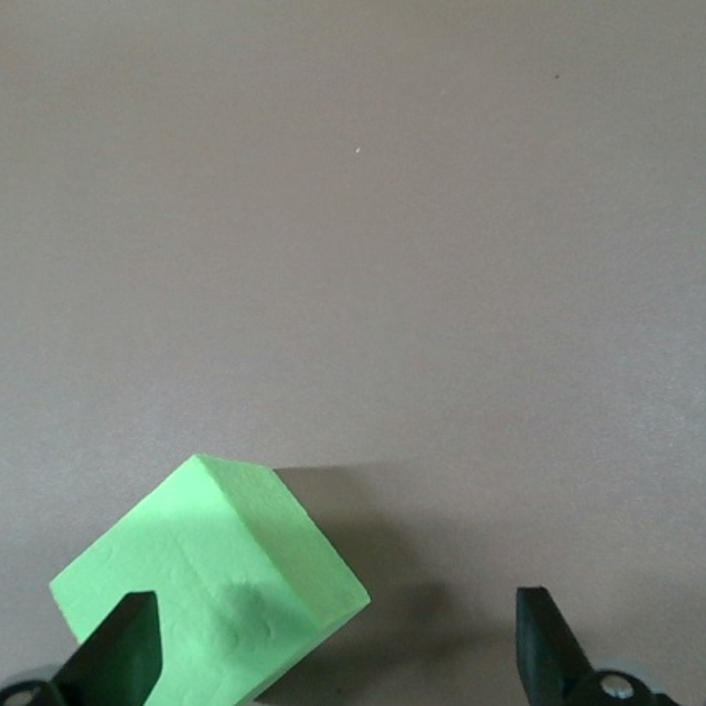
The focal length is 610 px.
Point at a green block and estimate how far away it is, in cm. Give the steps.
Position in the image: (253, 586)
Edge pixels: (130, 512), (267, 686)
Apparent size = √((267 - 130)² + (686 - 512)²) = 221 px
True size ≈ 6.2 cm
Distance from the camera = focal length × true size / apparent size = 610 × 6.2 / 221 = 17.1 cm
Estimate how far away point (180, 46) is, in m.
0.27
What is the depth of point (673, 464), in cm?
19.3
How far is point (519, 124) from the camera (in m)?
0.23
